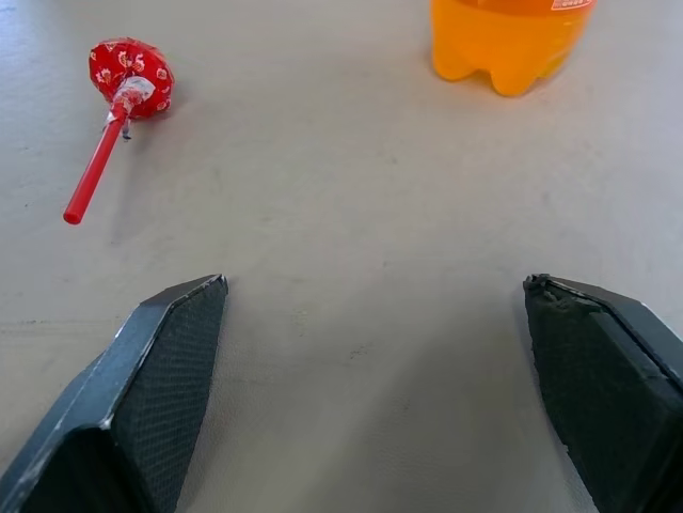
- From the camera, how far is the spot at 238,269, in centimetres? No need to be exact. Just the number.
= 11
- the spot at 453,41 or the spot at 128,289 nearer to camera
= spot at 128,289
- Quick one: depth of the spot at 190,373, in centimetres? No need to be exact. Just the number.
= 8
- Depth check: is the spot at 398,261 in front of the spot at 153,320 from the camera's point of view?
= No
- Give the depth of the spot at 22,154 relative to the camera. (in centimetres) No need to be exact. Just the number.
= 14
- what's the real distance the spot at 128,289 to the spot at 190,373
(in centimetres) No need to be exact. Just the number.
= 4
